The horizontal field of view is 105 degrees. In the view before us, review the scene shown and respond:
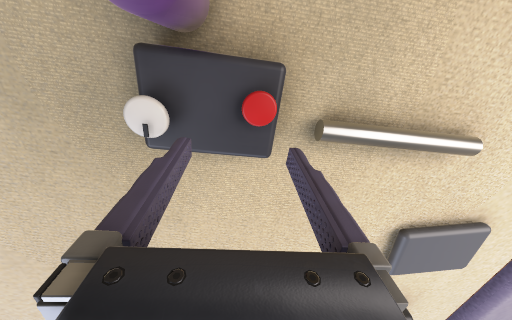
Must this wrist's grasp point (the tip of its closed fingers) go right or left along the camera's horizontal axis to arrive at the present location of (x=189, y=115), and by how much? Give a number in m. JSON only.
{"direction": "left", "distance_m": 0.059}

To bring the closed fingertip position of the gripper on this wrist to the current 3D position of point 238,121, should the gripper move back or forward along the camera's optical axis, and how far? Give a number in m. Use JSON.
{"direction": "forward", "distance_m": 0.051}

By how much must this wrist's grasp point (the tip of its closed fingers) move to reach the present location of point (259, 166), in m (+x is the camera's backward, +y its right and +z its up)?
(-0.138, 0.018, -0.017)

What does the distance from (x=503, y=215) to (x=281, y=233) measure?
45.0 cm

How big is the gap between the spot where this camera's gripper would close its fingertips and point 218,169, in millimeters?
144

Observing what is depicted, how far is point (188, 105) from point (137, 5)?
0.098 m

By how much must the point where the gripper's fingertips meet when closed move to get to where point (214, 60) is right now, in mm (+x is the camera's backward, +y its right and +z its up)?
(-22, -27, 89)

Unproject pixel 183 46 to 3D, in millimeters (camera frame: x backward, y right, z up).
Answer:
(-225, -83, 130)

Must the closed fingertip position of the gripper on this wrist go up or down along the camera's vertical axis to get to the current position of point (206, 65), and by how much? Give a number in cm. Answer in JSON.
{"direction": "up", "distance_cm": 8.5}

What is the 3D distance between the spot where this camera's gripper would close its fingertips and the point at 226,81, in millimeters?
81

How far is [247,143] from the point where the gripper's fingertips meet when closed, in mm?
66

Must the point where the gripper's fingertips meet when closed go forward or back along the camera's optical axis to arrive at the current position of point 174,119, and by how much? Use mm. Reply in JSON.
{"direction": "forward", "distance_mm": 46}

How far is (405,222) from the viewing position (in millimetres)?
387

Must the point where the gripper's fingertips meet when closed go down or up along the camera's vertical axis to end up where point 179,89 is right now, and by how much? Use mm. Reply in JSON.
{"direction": "up", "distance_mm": 64}

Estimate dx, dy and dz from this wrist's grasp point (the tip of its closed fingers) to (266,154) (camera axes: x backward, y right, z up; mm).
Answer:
(-73, 26, 0)

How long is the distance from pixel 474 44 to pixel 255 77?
0.282 m

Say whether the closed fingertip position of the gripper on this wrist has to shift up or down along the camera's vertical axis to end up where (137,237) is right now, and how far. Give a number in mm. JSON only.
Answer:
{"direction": "down", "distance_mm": 37}

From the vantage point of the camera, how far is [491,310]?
3.633 ft

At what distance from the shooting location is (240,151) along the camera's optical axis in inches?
9.30

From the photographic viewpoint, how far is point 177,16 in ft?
0.486
